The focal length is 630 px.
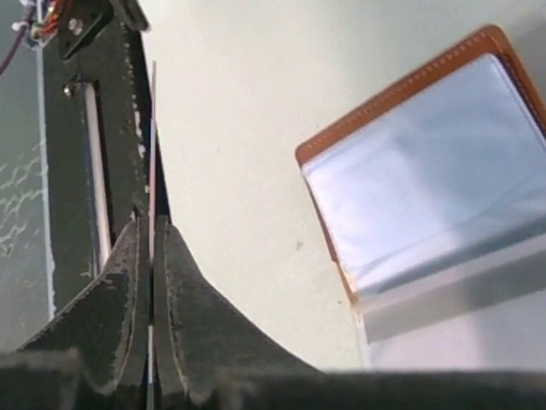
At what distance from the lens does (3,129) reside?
0.586m

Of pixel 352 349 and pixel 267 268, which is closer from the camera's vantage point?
pixel 352 349

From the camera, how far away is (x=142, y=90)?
442 mm

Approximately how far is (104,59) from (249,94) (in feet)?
0.583

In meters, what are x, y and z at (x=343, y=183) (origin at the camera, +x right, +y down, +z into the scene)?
(0.029, -0.010, 0.284)

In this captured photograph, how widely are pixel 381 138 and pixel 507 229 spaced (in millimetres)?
60

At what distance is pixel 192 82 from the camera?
15.92 inches

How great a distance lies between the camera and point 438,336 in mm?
248

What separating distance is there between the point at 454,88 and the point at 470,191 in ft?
0.131

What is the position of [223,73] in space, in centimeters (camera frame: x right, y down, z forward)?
(-3.1, -8.0, 38.5)

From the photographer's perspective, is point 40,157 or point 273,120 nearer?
point 273,120

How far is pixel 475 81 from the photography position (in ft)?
0.822

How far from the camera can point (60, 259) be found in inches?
18.06

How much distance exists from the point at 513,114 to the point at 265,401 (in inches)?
9.05

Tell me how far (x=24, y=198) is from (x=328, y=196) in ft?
1.101

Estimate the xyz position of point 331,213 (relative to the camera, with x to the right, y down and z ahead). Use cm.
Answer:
(2.4, 0.3, 28.6)

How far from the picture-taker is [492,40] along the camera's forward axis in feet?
0.820

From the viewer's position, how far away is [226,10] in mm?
396

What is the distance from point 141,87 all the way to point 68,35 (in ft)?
0.428

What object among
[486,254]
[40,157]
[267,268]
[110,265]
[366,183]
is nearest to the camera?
[110,265]

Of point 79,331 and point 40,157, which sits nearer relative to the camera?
point 79,331

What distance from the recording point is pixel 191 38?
414 millimetres

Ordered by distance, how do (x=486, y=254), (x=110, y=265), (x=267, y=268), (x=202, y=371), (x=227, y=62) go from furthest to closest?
(x=227, y=62) > (x=267, y=268) > (x=486, y=254) > (x=110, y=265) > (x=202, y=371)
